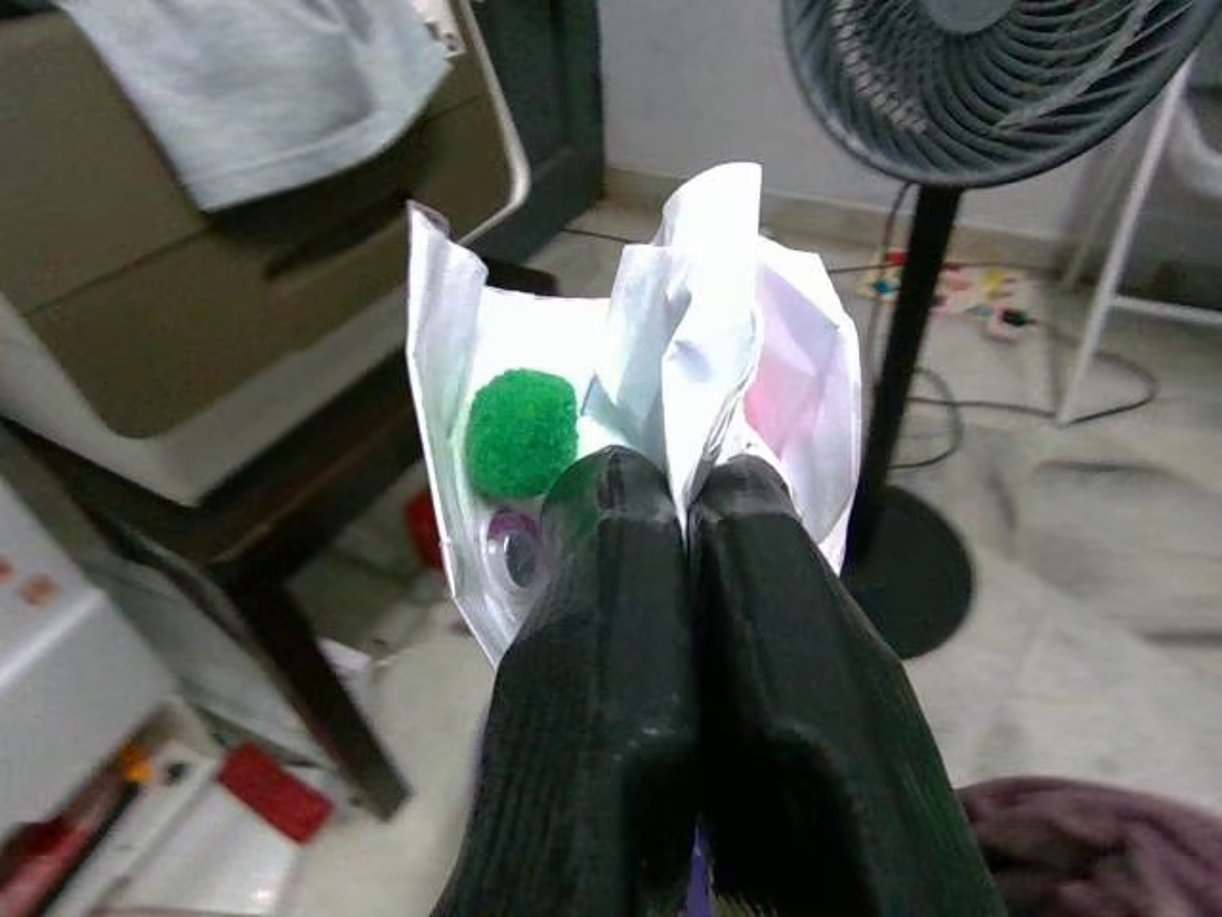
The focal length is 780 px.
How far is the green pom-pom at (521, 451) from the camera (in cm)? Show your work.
Physical size ≈ 2.0 cm
Edge pixels: (521, 369), (521, 497)
Size in pixels = 497 - 369 = 128 px
Depth = focal length · physical size / size in pixels = 780 · 2.0 / 128 = 12.2 cm
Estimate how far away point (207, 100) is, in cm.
39.8
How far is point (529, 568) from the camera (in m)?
0.117
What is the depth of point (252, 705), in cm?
82.3
